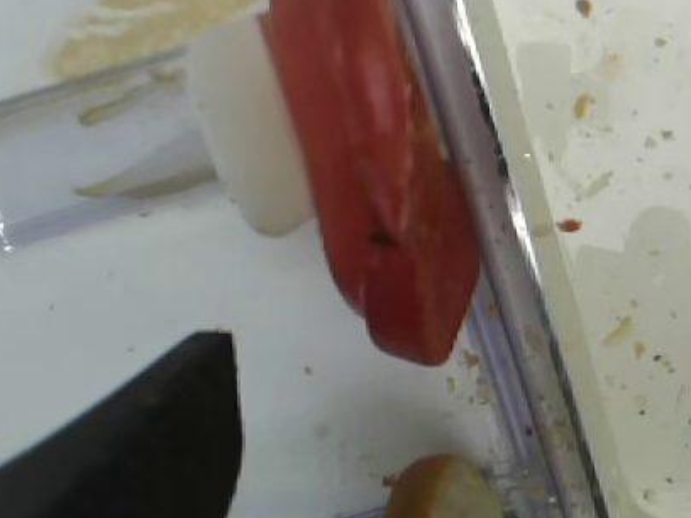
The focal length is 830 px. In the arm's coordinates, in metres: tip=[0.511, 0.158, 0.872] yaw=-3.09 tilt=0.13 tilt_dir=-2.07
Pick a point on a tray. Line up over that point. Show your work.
Tray: pixel (507, 227)
Spot straight below the gripper: (451, 274)
Gap right in the image ≈ 0.017 m
Gap up in the image ≈ -0.004 m
Image right, in the arm's axes = (cos(yaw), sin(yaw)) = (cos(-3.09), sin(-3.09)) = (-0.999, -0.052)
Image up, in the arm's axes = (-sin(yaw), cos(yaw)) = (0.052, -0.999)
Move = gap right × image right + gap up × image up = 0.017 × (-0.999, -0.052) + (-0.004) × (0.052, -0.999) = (-0.017, 0.003) m
New position = tip + move = (0.511, 0.158) + (-0.017, 0.003) = (0.494, 0.161) m
Length of the move = √((-0.017)² + 0.003²) = 0.017 m
Already lined up (within 0.02 m)? 0.017 < 0.02, so yes
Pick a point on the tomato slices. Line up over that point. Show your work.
Tomato slices: pixel (375, 220)
Spot straight below the gripper: (451, 274)
Gap right in the image ≈ -0.014 m
Gap up in the image ≈ 0.016 m
Image right, in the arm's axes = (cos(yaw), sin(yaw)) = (cos(-3.09), sin(-3.09)) = (-0.999, -0.052)
Image up, in the arm's axes = (-sin(yaw), cos(yaw)) = (0.052, -0.999)
Move = gap right × image right + gap up × image up = -0.014 × (-0.999, -0.052) + 0.016 × (0.052, -0.999) = (0.015, -0.015) m
New position = tip + move = (0.511, 0.158) + (0.015, -0.015) = (0.526, 0.143) m
Length of the move = √(0.015² + (-0.015)²) = 0.021 m
Already lined up (within 0.02 m)? 0.021 ≥ 0.02, so no
